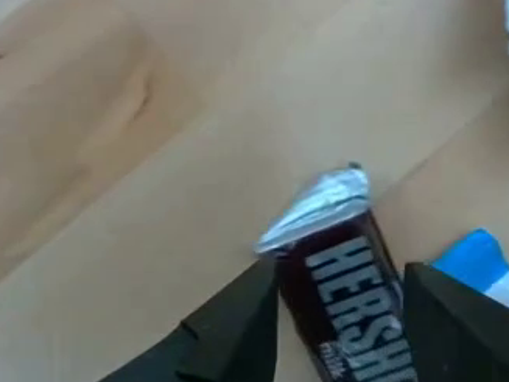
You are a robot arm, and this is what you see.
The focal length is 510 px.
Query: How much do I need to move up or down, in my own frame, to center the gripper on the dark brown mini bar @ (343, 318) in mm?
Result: 10 mm down
